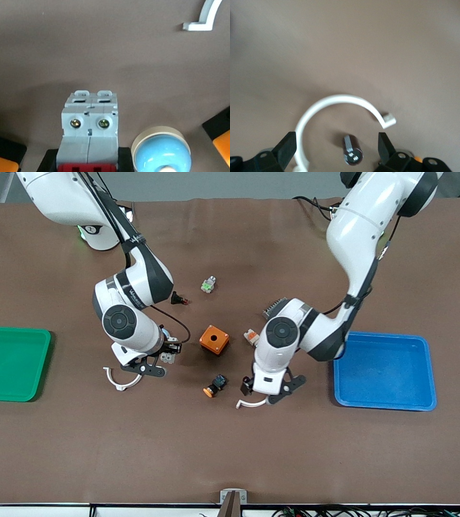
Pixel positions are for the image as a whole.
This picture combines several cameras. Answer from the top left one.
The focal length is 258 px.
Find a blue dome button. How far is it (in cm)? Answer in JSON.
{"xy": [162, 154], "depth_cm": 25.5}
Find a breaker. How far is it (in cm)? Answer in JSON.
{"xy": [87, 134], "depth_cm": 15.8}
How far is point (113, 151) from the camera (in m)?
0.148
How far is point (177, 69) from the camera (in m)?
0.263
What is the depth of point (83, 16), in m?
0.248
